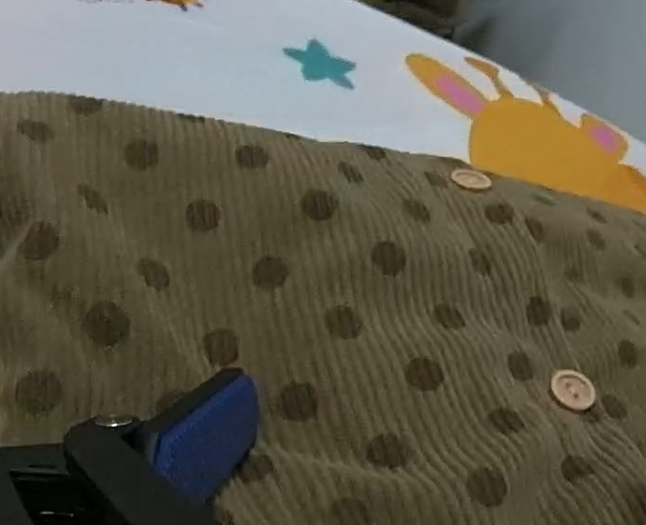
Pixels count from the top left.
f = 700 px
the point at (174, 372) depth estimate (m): 0.15
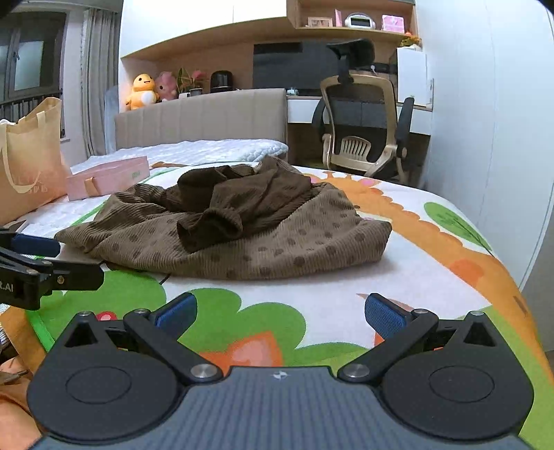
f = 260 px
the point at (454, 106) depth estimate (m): 0.95
